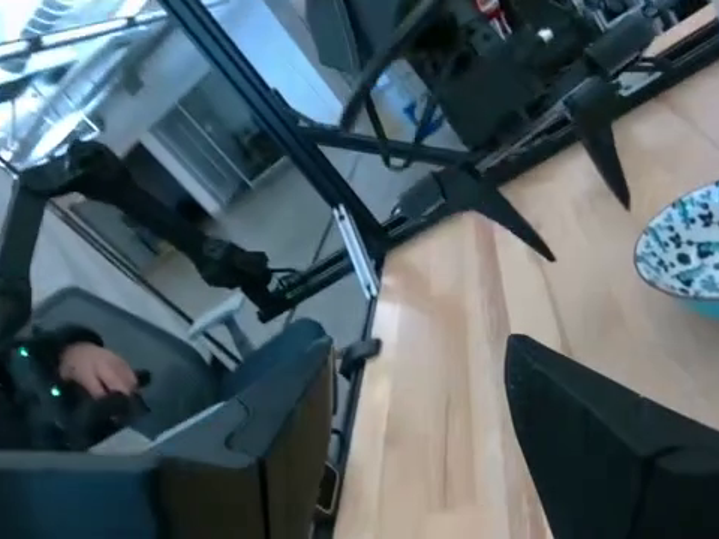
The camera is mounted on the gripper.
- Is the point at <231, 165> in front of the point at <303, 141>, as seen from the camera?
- No
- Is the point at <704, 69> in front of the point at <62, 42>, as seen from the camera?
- Yes
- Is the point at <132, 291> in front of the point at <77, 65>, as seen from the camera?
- Yes
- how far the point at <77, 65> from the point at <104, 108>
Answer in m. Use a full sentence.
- Going straight from the point at <77, 65> to the point at <104, 108> covers 0.4 m.
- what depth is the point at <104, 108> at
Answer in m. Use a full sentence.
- The camera sees the point at <104, 108> at a depth of 4.0 m.
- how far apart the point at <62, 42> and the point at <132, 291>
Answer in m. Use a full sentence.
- The 3D distance between the point at <62, 42> and the point at <132, 291> comes to 2.4 m.
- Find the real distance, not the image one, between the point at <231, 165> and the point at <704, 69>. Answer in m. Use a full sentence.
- The 3D distance between the point at <231, 165> and the point at <704, 69> comes to 4.1 m.
